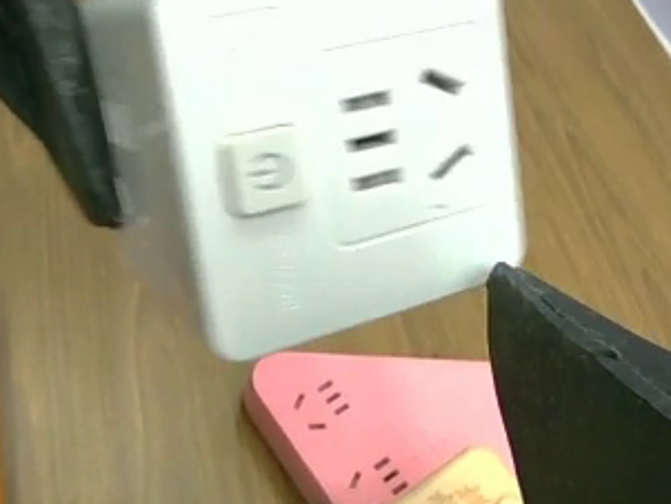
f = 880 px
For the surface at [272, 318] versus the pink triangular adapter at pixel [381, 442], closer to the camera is the surface at [272, 318].
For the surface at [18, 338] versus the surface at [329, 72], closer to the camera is the surface at [329, 72].
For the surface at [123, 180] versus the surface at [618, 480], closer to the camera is the surface at [618, 480].
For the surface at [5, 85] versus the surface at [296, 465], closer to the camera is the surface at [5, 85].
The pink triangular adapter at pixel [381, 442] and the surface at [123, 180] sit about 0.260 m from each other.
